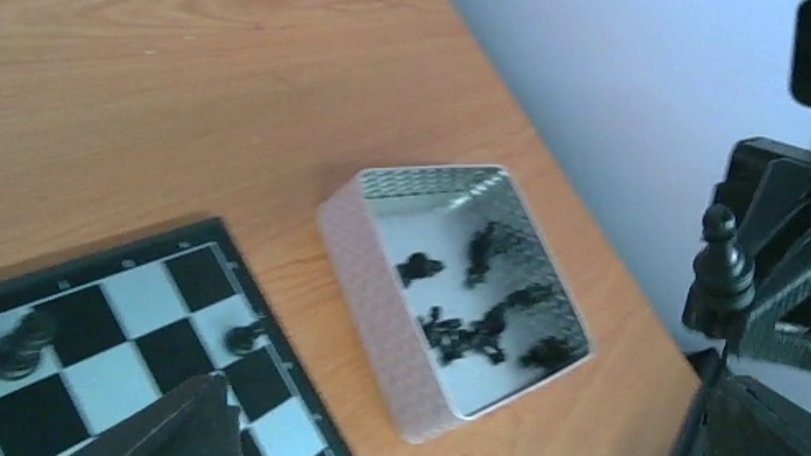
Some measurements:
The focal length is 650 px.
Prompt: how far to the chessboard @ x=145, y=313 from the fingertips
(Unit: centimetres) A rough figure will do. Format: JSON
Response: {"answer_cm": 27}

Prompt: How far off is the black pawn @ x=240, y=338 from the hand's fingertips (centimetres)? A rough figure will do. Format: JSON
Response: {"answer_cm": 27}

